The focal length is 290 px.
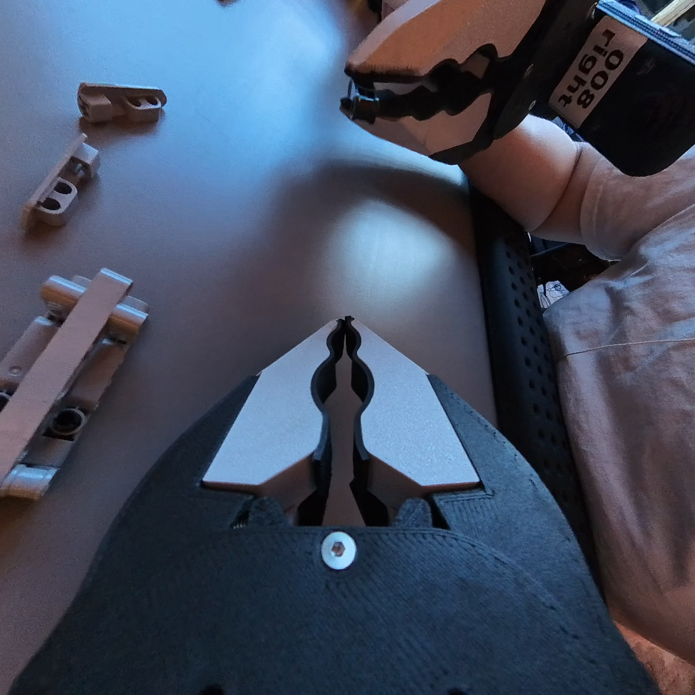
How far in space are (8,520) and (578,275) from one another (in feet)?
4.574

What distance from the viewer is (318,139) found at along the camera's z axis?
0.687 ft

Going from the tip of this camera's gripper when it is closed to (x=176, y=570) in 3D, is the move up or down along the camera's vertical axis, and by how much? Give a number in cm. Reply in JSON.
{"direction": "down", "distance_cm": 5.1}

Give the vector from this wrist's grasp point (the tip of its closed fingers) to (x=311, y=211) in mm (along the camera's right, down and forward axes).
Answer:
(-22, -71, 31)

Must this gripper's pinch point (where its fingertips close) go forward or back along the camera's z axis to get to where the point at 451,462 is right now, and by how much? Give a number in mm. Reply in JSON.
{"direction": "back", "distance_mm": 84}

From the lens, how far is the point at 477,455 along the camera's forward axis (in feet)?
0.231

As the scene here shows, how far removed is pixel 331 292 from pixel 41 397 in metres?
0.129

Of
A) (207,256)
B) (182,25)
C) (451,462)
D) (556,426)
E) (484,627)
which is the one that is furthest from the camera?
(556,426)

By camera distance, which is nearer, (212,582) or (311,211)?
(212,582)

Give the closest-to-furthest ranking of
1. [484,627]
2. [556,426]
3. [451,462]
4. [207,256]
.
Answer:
1. [484,627]
2. [451,462]
3. [207,256]
4. [556,426]

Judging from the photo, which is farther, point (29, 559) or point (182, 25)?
point (182, 25)

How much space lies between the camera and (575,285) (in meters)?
1.073

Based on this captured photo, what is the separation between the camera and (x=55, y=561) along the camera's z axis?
81 millimetres

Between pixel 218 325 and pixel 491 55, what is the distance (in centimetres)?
16.8

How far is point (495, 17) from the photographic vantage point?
0.365 feet

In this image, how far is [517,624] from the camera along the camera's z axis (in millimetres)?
42

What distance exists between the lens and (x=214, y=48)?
173mm

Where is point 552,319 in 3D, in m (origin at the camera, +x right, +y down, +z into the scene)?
(0.229, -0.031, 0.326)

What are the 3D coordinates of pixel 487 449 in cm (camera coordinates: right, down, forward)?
(3.4, 2.5, 7.2)

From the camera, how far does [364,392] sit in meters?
0.105

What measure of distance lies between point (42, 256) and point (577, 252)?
138.0 centimetres

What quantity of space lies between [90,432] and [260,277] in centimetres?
9.1

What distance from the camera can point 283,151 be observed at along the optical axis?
7.24 inches

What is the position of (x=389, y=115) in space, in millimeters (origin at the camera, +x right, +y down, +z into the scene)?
(17, -92, 115)

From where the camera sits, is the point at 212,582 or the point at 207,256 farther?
the point at 207,256

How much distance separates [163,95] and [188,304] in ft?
0.333

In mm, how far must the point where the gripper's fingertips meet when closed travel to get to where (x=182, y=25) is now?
191
